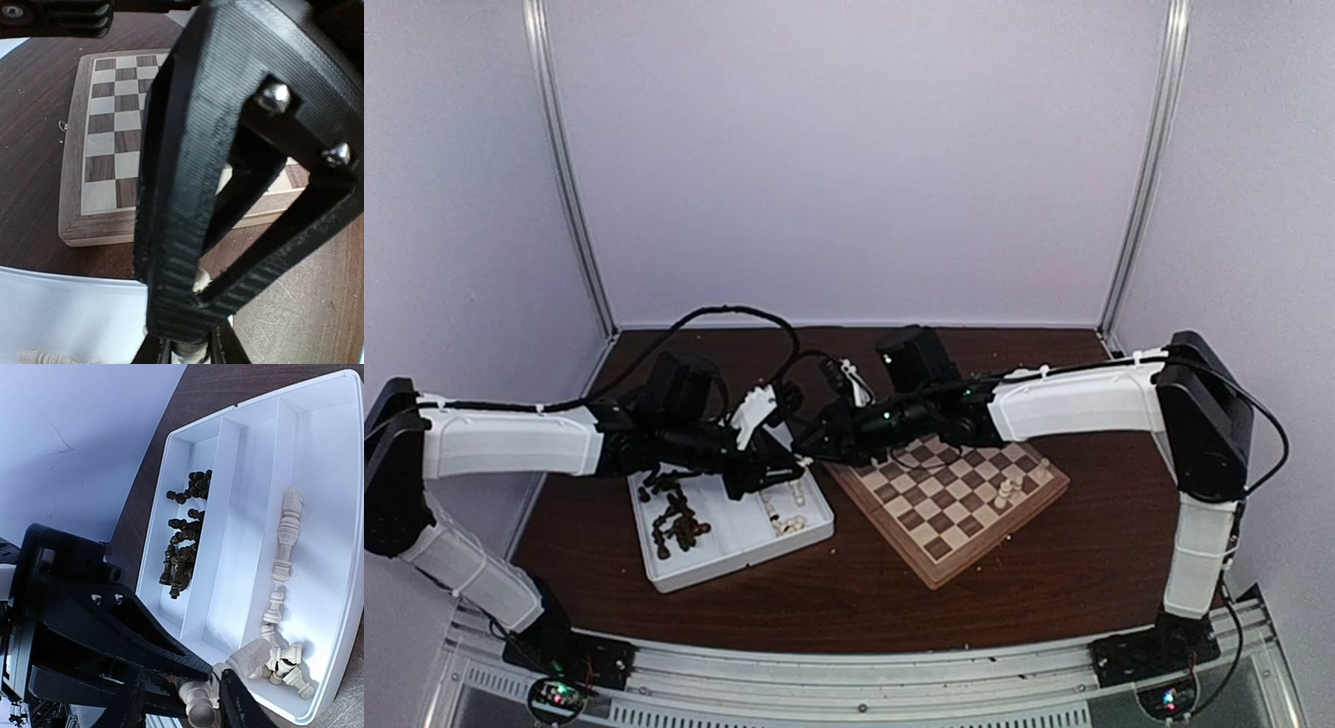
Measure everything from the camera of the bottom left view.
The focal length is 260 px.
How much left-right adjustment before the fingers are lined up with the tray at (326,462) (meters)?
0.128 meters to the right
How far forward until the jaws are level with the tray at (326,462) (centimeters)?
about 14.3 centimeters
